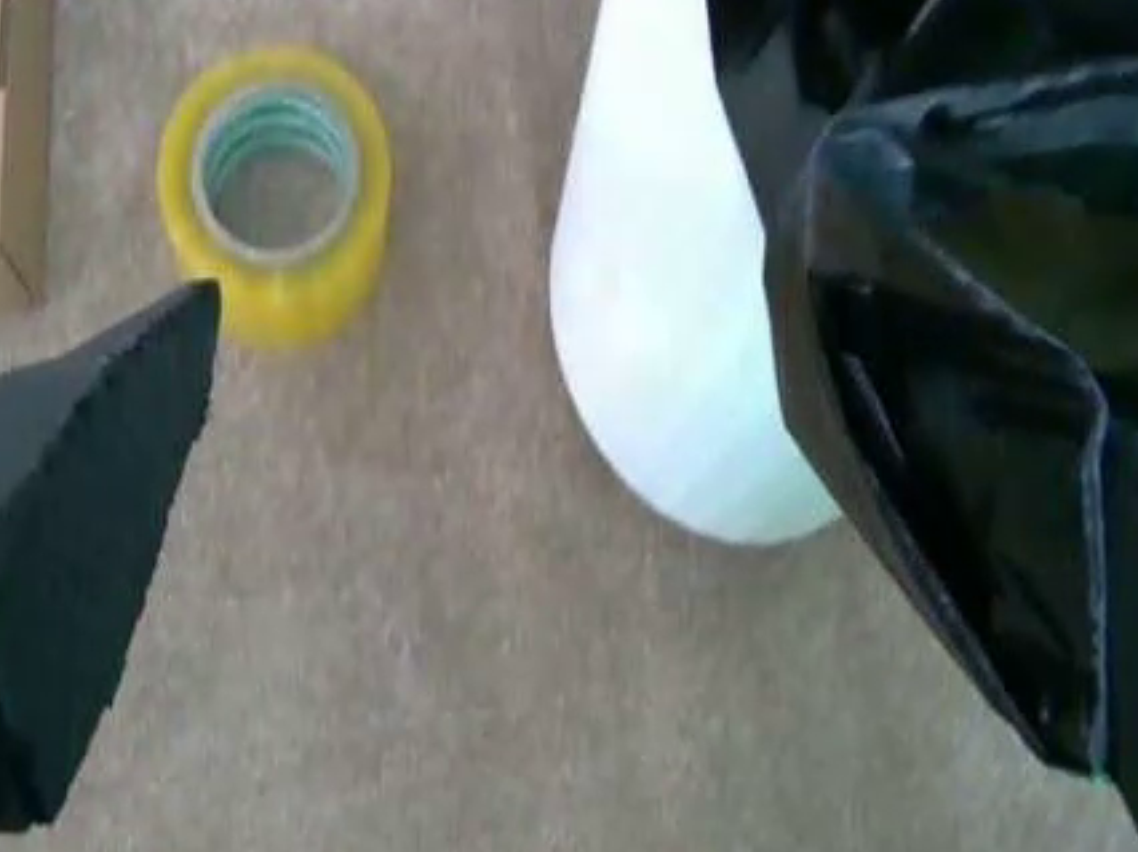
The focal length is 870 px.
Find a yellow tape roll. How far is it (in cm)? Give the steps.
Position in the image: (292, 295)
Edges: (158, 197), (388, 197)
Apparent span = 388 − 158 = 230 px
True span ≈ 10.5 cm
Depth = focal length × true span ÷ apparent span = 870 × 10.5 ÷ 230 = 39.7 cm
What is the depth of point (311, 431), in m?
0.41
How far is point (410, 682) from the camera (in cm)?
38.7
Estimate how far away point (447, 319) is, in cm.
43.8
